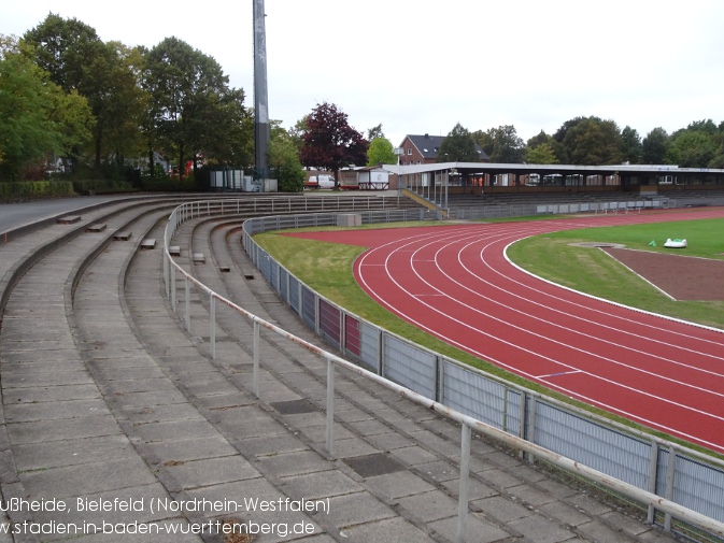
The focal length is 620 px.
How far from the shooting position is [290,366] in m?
11.1

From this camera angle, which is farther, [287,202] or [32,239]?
[287,202]

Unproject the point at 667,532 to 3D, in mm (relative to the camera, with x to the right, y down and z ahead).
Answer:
(2927, 2506, 5801)

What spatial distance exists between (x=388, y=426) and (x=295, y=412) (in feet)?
3.98

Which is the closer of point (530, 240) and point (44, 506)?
point (44, 506)

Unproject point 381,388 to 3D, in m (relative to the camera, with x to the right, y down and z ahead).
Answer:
(0.33, 1.99, 10.54)

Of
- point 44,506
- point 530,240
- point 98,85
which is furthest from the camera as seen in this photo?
point 98,85

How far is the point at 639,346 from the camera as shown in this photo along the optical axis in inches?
644

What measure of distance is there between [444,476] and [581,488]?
1683 millimetres

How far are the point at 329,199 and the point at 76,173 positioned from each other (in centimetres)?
1968

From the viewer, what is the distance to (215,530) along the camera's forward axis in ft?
14.7

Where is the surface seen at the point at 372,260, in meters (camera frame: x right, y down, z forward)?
(0.58, -0.56, 32.45)

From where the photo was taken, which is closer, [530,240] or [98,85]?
[530,240]

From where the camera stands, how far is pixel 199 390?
27.4 feet

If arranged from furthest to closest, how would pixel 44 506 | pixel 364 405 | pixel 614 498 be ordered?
pixel 364 405
pixel 614 498
pixel 44 506

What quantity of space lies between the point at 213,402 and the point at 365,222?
1705 inches

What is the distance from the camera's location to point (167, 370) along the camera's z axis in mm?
9105

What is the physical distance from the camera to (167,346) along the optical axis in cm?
1085

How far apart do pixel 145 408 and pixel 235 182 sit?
5160 cm

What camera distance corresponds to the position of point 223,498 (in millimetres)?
5057

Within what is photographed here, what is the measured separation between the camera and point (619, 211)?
226 feet

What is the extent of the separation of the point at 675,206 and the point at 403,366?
242ft

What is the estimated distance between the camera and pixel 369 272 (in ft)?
95.2
